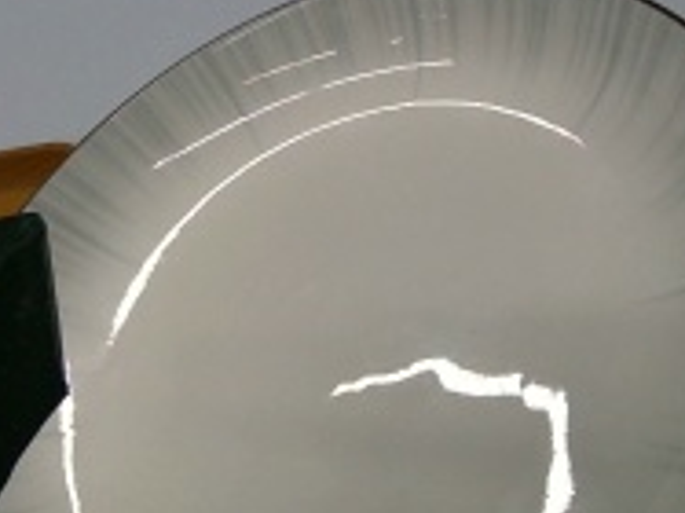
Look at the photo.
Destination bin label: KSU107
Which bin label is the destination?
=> The destination bin label is KSU107.
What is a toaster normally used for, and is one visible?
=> Toasting bread; none is visible.
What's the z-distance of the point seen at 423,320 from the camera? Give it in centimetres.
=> Approx. 17.1 cm.
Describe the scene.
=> A large, rounded grey surface with a smooth sheen fills most of the view, marked by bright white curved streaks and a jagged white line. A dark, angular shape and a bit of orange-brown show at the left edge. The area behind, at the upper left, is plain grey.
